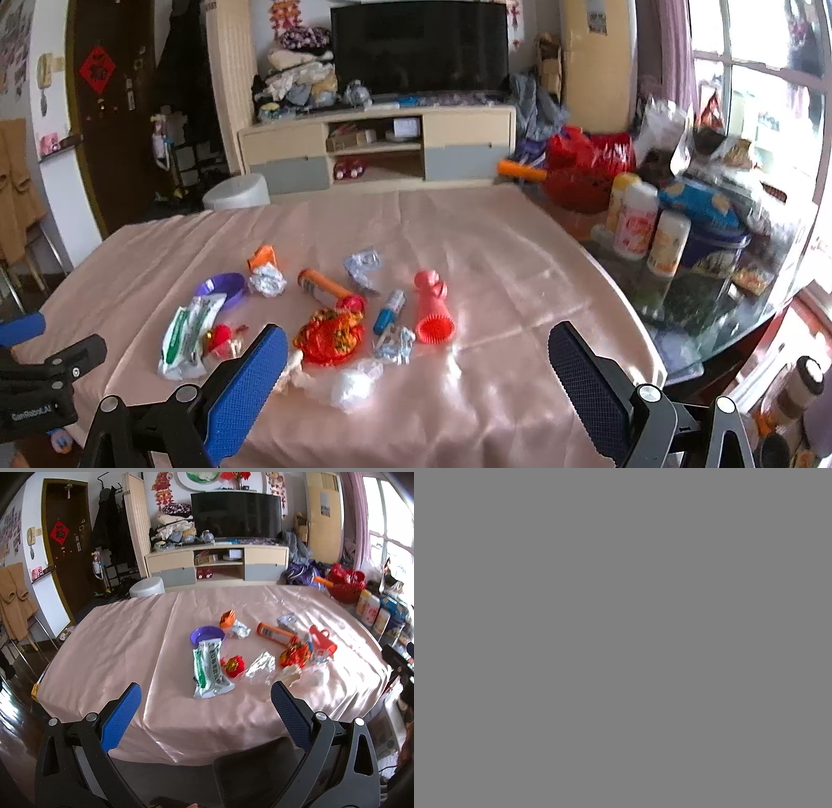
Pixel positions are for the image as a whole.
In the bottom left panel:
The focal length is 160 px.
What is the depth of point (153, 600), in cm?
56.6
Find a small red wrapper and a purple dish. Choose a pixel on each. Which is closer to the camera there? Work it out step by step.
Small red wrapper: at (234, 665), depth ≈ 26.3 cm
Purple dish: at (207, 634), depth ≈ 37.7 cm
Comparison: 26.3 < 37.7
Answer: small red wrapper
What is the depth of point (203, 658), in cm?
29.1
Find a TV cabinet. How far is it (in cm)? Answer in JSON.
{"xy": [217, 565], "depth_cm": 160.7}
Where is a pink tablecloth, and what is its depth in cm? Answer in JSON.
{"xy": [116, 647], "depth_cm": 36.8}
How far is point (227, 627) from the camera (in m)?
0.390
